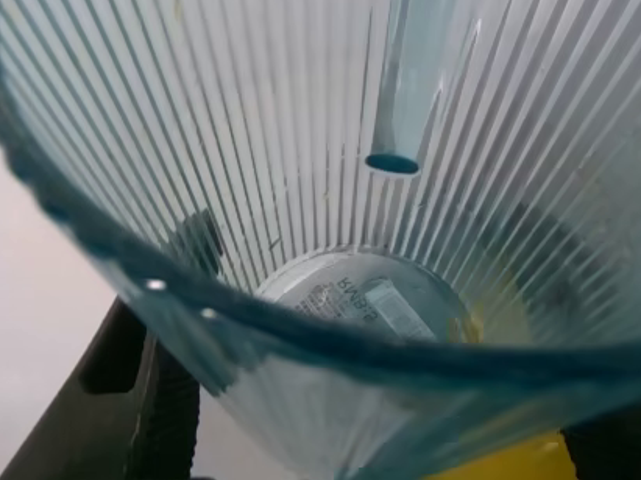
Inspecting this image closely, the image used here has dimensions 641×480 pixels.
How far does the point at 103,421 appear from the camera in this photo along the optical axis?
0.072 meters

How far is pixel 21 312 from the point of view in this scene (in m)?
0.460

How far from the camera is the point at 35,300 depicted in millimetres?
456

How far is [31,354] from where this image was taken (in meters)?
0.463

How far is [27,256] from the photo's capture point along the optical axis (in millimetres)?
452

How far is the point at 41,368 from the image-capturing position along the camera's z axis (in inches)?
18.25

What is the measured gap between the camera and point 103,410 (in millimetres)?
73

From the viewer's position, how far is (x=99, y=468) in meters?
0.066

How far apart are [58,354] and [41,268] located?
80 millimetres

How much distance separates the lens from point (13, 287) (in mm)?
458

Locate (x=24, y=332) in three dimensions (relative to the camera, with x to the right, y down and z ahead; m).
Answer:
(-0.273, 0.086, 0.462)

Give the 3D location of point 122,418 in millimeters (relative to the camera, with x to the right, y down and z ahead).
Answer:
(-29, 26, 72)

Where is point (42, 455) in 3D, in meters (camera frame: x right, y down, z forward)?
(-0.038, 0.029, 0.067)
